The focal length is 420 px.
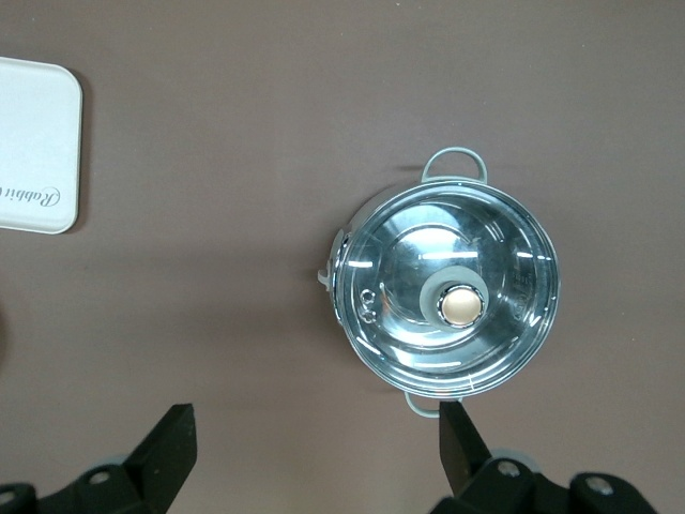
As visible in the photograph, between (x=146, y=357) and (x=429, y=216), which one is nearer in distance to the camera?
(x=429, y=216)

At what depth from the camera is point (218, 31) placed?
0.531m

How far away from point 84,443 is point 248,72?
23.42 inches

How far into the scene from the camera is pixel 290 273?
0.579 m

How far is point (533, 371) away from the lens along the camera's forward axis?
1.971 feet

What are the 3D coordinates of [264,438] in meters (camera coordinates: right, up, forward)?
(-0.120, -0.270, 0.619)

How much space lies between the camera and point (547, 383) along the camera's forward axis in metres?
0.604

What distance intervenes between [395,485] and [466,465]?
0.592m

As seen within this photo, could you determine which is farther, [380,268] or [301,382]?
[301,382]

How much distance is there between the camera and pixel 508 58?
535 millimetres

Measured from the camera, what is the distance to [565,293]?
58.3 cm

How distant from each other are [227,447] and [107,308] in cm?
26.9

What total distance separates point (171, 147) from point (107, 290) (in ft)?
0.733

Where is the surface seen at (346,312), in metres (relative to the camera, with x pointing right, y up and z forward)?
(0.001, -0.059, 0.462)

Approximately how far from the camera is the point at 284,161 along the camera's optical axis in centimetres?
55.6

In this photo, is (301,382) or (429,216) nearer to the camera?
(429,216)

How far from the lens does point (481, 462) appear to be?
113mm

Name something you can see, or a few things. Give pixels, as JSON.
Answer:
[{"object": "glass lid", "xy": [450, 300]}]
